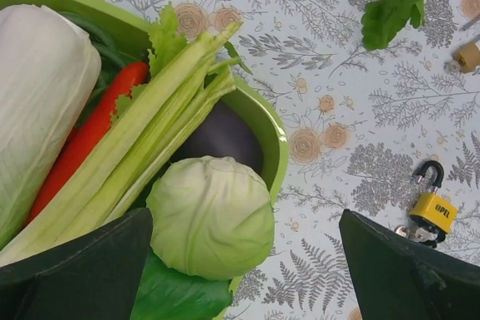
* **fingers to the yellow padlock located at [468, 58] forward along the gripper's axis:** 28.8 cm
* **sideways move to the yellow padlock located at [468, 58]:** right: 27.1 cm
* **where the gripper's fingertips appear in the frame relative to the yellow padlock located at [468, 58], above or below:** below
